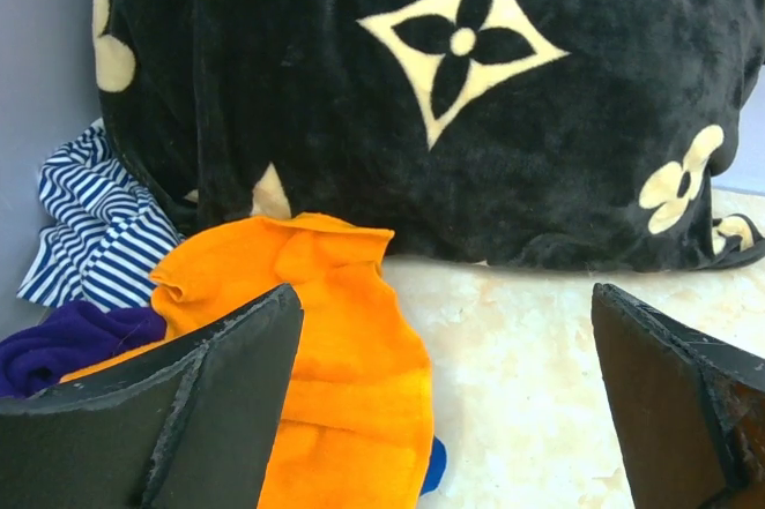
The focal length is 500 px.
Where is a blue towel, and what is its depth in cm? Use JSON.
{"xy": [108, 240], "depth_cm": 39.6}
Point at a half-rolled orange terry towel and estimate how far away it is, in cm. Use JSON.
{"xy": [349, 457], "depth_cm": 33.1}
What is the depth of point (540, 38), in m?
0.388
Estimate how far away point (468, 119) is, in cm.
40.4
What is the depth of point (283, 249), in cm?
46.0
